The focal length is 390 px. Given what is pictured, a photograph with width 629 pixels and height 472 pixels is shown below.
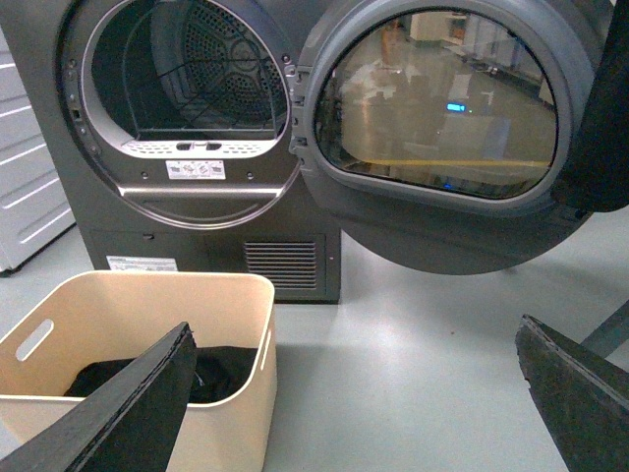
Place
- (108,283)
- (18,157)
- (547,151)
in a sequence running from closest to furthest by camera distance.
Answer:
(547,151) < (108,283) < (18,157)

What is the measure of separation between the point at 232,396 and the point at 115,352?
0.402 metres

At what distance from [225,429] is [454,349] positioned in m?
0.524

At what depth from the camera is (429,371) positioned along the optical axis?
770 millimetres

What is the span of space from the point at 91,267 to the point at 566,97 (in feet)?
3.746

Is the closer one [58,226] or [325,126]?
[325,126]

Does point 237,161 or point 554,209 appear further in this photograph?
point 237,161

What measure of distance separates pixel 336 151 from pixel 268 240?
30.2cm

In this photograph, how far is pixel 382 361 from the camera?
794 millimetres

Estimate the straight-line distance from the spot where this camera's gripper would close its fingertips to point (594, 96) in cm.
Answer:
50.0

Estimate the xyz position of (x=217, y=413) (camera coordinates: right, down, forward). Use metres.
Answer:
(-0.113, 0.201, 0.454)

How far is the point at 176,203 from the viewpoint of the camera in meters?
0.843

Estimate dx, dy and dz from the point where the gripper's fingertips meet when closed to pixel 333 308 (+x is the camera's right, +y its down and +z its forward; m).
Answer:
(0.037, 0.137, 0.826)

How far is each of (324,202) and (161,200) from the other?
37.5 cm

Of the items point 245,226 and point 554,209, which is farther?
point 245,226

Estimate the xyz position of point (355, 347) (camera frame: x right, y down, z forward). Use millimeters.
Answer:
(85, 225, 825)

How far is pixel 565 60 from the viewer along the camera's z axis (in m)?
0.446

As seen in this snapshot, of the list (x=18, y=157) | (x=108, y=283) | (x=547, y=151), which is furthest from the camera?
(x=18, y=157)

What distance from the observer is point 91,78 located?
2.449 ft

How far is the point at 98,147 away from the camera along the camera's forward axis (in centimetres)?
80.4

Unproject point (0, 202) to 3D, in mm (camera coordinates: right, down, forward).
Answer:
(-848, -105, 1045)

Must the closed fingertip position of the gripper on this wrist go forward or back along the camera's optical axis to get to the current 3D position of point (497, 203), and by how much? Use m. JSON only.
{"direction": "forward", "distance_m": 0.453}

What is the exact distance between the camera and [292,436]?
658mm

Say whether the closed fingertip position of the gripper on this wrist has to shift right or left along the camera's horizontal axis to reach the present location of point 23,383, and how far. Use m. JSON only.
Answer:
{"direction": "left", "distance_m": 0.430}

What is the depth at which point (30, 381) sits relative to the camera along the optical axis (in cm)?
57.5

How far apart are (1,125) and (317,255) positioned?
91.9 cm

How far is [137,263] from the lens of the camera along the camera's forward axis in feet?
3.028
